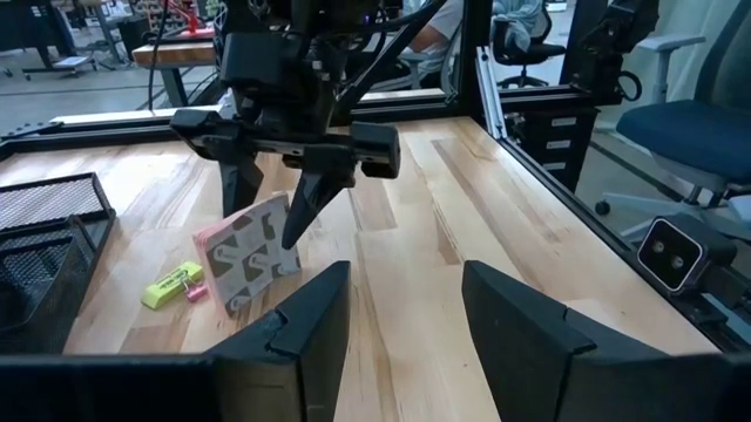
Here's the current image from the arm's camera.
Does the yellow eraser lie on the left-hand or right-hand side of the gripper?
left
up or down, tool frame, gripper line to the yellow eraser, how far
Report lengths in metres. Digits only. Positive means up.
-0.107
